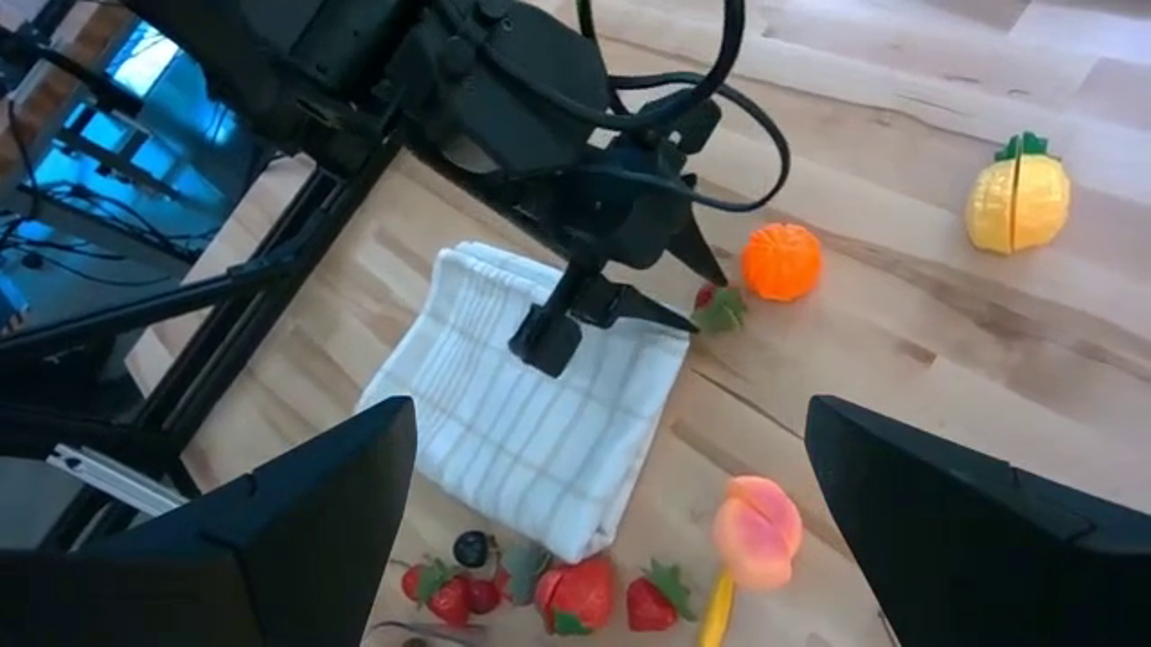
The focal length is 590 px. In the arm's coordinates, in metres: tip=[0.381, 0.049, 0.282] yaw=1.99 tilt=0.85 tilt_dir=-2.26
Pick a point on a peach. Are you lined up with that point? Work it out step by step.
Peach: at (758, 529)
Where the gripper would land if lowered vertically: (803, 508)
Offset right in the picture ≈ -0.024 m
Offset up in the picture ≈ -0.012 m
Picture right, in the arm's axes = (cos(yaw), sin(yaw)) = (cos(1.99), sin(1.99)) = (-0.407, 0.913)
Picture up, in the arm's axes = (-sin(yaw), cos(yaw)) = (-0.913, -0.407)
Move = offset right × picture right + offset up × picture up = -0.024 × (-0.407, 0.913) + (-0.012) × (-0.913, -0.407) = (0.021, -0.017) m
Target = tip + move = (0.381, 0.049) + (0.021, -0.017) = (0.402, 0.032) m
Length of the move = √(0.021² + (-0.017)²) = 0.027 m
Lined up (within 0.02 m)? 0.027 ≥ 0.02, so no
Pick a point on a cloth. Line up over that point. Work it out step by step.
Cloth: at (533, 439)
Where the gripper would land if lowered vertically: (803, 508)
Offset right in the picture ≈ -0.171 m
Offset up in the picture ≈ 0.050 m
Picture right, in the arm's axes = (cos(yaw), sin(yaw)) = (cos(1.99), sin(1.99)) = (-0.407, 0.913)
Picture up, in the arm's axes = (-sin(yaw), cos(yaw)) = (-0.913, -0.407)
Move = offset right × picture right + offset up × picture up = -0.171 × (-0.407, 0.913) + 0.050 × (-0.913, -0.407) = (0.024, -0.176) m
Target = tip + move = (0.381, 0.049) + (0.024, -0.176) = (0.405, -0.127) m
Length of the move = √(0.024² + (-0.176)²) = 0.178 m
Lined up already (within 0.02 m)? 0.178 ≥ 0.02, so no
